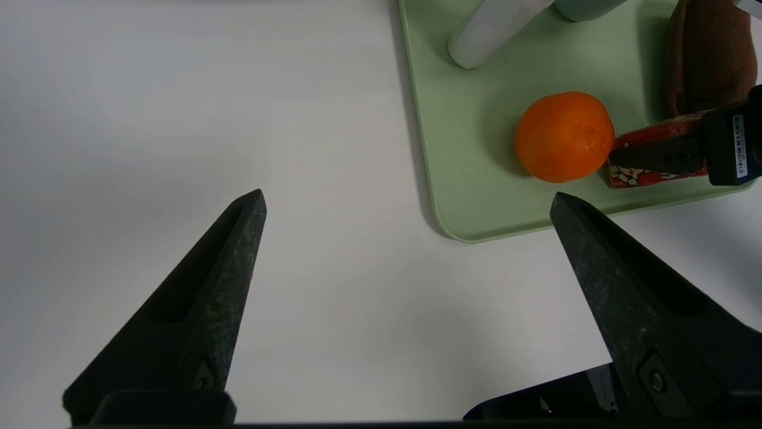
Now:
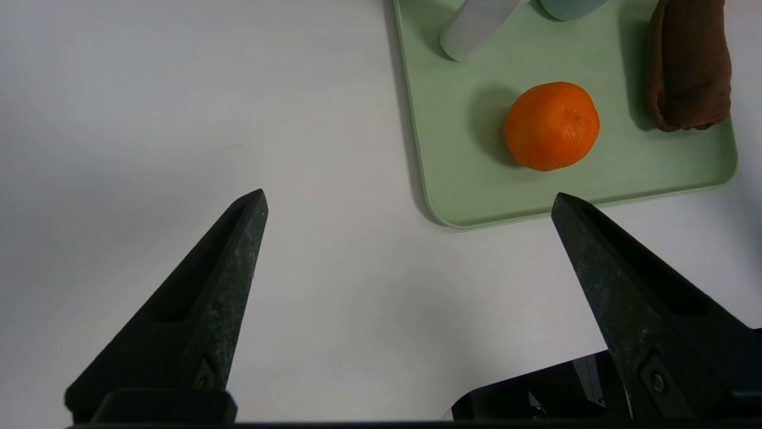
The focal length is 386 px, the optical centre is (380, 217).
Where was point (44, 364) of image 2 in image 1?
[64, 379]
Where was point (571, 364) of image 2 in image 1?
[585, 374]
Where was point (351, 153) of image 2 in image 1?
[358, 166]
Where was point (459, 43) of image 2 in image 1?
[469, 49]
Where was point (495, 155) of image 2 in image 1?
[505, 164]
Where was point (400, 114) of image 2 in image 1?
[408, 125]
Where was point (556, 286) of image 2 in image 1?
[567, 297]
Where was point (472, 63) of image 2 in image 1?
[483, 70]
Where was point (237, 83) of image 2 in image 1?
[243, 98]
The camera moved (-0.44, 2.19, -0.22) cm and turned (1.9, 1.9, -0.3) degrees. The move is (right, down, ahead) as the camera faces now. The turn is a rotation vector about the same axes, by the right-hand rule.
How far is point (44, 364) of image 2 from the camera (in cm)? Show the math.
In image 1: (64, 379)
Lens distortion: small
Without the rotation = (64, 379) rotated by (-1.9, -1.9, 0.3) degrees = (36, 397)
Shift in y = 397 − 364 = 33 px
Pixels from centre = 397 − 217 = 180 px
Depth = (focal length × move down − pixels from centre × move ahead) ÷ shift = (386 × 2.19 − 180 × (-0.22)) ÷ 33 = (845.34 − (-39.6)) ÷ 33 = 884.94 ÷ 33 = 26.8 cm
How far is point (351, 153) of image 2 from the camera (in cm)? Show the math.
In image 1: (358, 166)
Lens distortion: small
Without the rotation = (358, 166) rotated by (-1.9, -1.9, 0.3) degrees = (345, 179)
Shift in y = 179 − 153 = 26 px
Pixels from centre = 179 − 217 = -38 px
Depth = (focal length × move down − pixels from centre × move ahead) ÷ shift = (386 × 2.19 − (-38) × (-0.22)) ÷ 26 = (845.34 − 8.36) ÷ 26 = 836.98 ÷ 26 = 32.2 cm
